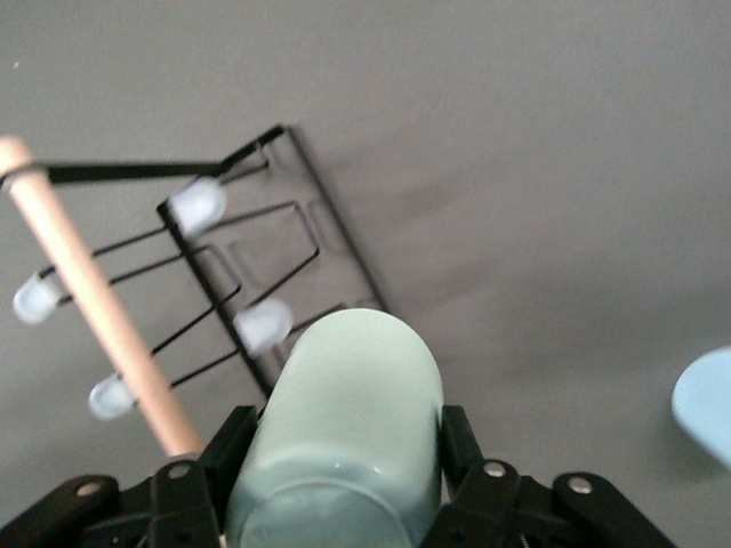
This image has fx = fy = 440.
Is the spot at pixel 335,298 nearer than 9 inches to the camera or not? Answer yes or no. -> No.
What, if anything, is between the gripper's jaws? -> A pale green cup is between the gripper's black jaws.
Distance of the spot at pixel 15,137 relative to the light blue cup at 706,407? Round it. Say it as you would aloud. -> Twenty-three inches.
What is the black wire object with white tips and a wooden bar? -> A rack, likely for cups
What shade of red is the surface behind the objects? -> It isn't red; it's grey
